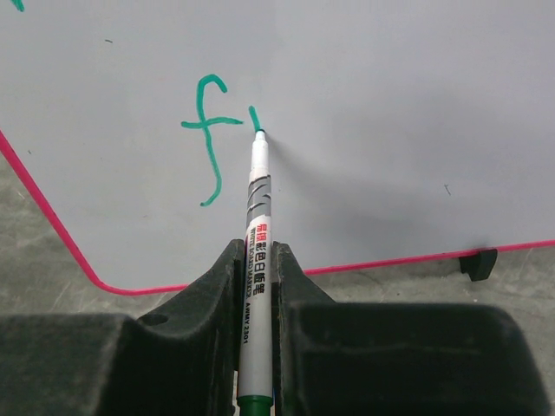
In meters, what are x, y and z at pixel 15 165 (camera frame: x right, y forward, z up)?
(-0.136, 0.194, 0.022)

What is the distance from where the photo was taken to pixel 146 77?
169 mm

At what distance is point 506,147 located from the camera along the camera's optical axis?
213 millimetres

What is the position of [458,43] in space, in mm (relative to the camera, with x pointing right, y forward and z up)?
(82, 169, 75)

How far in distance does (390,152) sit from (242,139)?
0.082 meters

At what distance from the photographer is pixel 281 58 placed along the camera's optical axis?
6.60 inches

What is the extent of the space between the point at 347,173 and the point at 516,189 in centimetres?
11.3

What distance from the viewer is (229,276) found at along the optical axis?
108 millimetres

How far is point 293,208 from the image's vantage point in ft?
0.758

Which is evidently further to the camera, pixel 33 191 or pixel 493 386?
pixel 33 191

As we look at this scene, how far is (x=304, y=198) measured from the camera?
22.6cm

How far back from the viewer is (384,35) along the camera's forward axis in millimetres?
164

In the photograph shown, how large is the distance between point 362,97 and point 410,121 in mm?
31

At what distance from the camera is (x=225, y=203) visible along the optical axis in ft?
0.734

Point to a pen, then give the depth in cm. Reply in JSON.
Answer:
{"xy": [257, 234], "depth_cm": 14.0}

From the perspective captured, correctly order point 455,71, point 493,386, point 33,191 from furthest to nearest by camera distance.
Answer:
point 33,191 > point 455,71 > point 493,386

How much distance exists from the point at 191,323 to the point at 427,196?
196 mm

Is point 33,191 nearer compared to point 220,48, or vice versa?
point 220,48
